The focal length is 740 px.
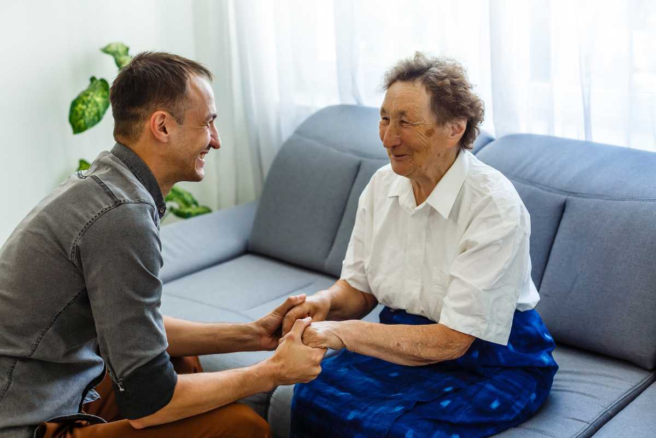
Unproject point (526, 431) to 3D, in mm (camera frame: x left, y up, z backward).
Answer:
(-484, -519, -1802)

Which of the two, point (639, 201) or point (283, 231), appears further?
point (283, 231)

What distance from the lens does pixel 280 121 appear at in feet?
11.4

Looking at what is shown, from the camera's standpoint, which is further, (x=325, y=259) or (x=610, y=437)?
(x=325, y=259)

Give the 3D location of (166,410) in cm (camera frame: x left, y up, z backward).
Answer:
(34, -41, -157)

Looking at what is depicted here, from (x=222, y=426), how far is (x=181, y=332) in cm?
41

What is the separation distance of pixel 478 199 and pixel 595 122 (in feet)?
2.95

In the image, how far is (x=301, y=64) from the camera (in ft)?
10.9

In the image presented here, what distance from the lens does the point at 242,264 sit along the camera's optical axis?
300 centimetres

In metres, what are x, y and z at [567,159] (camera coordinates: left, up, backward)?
(-0.76, 0.19, -2.35)

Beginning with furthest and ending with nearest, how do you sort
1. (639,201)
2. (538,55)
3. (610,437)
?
(538,55)
(639,201)
(610,437)

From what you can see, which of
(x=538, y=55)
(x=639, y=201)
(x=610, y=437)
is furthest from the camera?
(x=538, y=55)

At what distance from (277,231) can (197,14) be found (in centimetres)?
138

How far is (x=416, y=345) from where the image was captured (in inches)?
70.4

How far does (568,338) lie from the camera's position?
2.20 m

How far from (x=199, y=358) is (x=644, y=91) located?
5.41 ft

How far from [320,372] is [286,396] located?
0.30 meters

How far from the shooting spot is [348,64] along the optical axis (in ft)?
10.2

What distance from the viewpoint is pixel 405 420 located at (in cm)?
174

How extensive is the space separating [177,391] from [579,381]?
1113 mm

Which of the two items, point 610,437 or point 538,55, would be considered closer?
point 610,437

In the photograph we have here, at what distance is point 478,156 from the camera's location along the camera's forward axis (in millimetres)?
2539

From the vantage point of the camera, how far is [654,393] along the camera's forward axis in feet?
6.46
